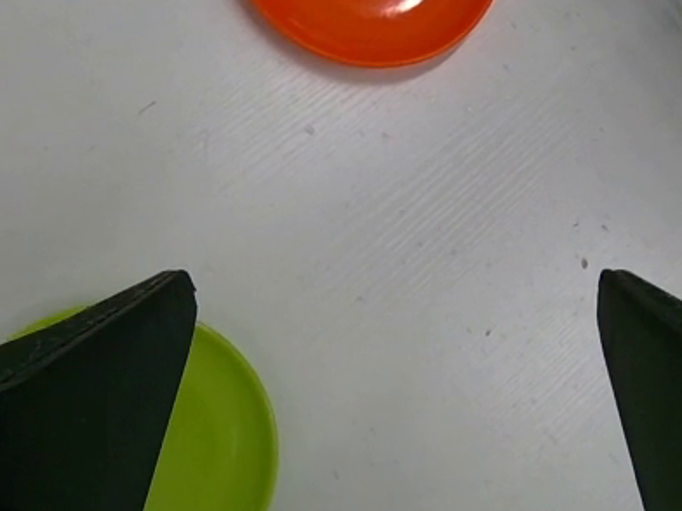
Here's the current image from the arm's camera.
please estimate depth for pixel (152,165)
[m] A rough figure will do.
0.35 metres
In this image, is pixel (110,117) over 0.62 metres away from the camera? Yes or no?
no
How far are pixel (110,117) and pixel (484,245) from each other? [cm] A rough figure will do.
21 centimetres
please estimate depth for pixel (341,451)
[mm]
365 millimetres
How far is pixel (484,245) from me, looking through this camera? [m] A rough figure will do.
0.37 metres
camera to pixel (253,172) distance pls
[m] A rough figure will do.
0.36 metres
